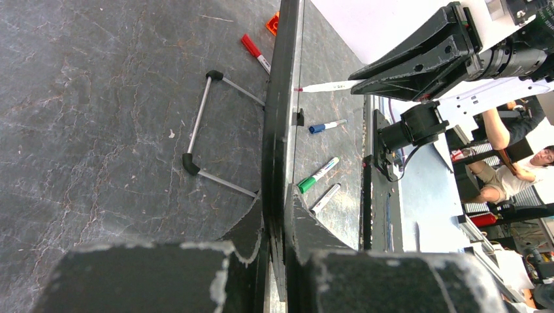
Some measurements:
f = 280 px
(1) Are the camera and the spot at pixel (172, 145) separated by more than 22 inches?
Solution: nope
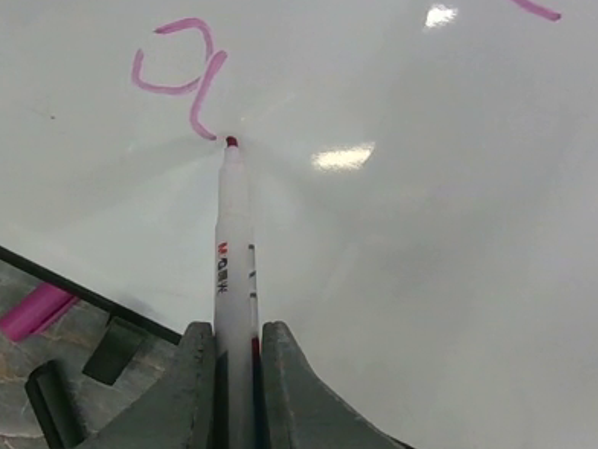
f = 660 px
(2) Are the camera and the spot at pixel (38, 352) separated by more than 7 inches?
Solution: yep
